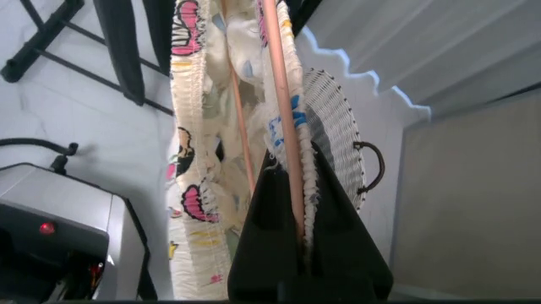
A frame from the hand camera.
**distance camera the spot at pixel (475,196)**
102.1 centimetres.

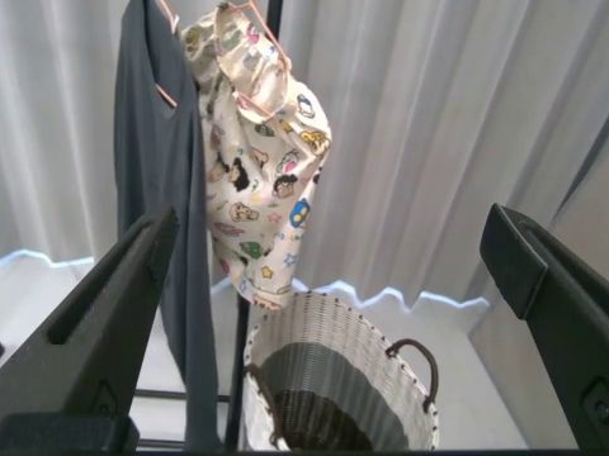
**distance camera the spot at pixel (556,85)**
122.5 centimetres.

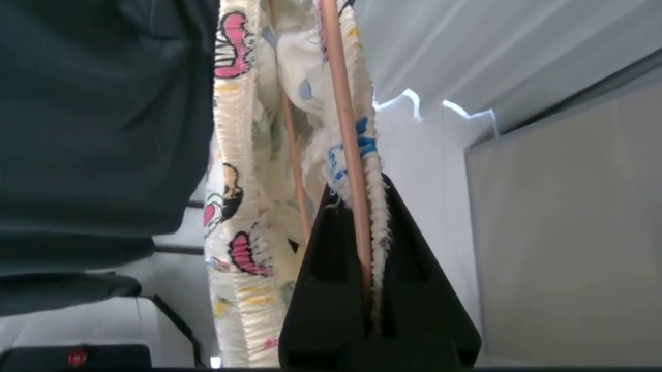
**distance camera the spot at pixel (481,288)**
124.3 centimetres.

